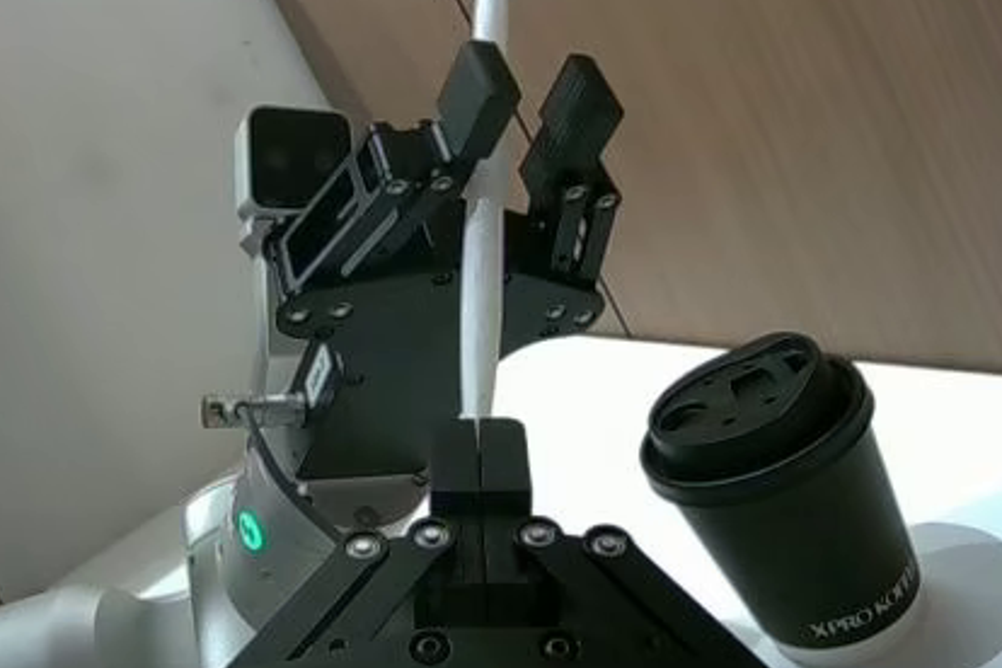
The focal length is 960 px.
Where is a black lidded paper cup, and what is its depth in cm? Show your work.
Position in the image: (795, 516)
Endpoints: (722, 360), (865, 645)
Span in the image = sqrt((865 - 722)^2 + (645 - 360)^2) = 319 px
Real span ≈ 11.5 cm
Depth = focal length * real span / span in the image = 960 * 11.5 / 319 = 34.6 cm
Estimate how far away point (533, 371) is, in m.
0.809
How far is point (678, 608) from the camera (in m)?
0.134
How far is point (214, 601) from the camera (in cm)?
34.9
